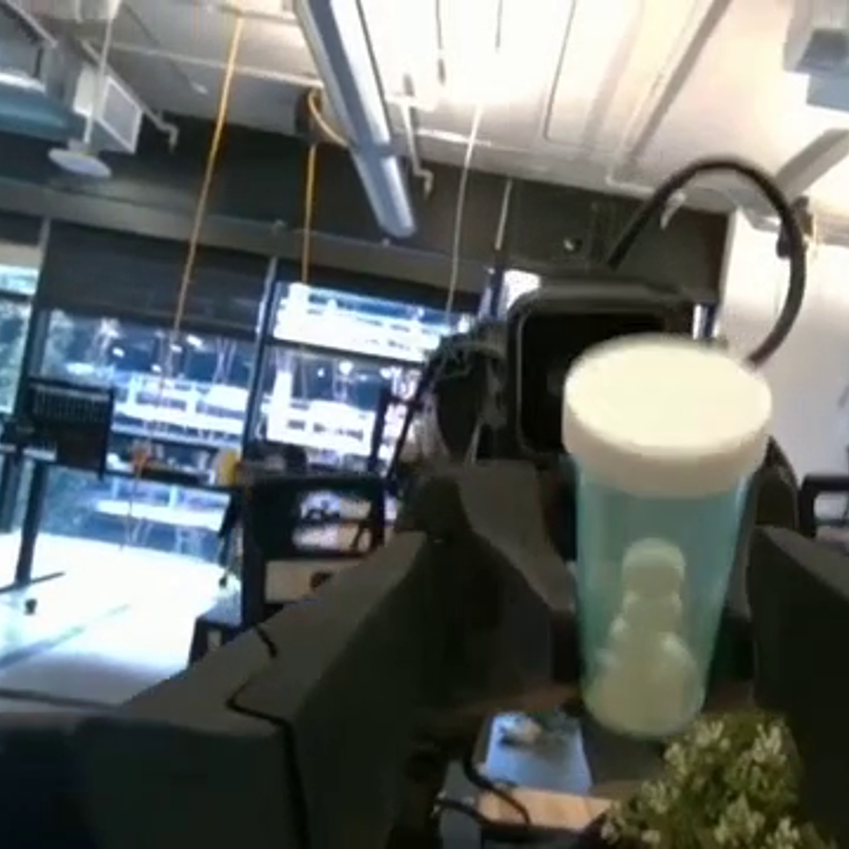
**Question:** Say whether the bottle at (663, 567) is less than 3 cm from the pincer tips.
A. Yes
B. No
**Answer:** A.

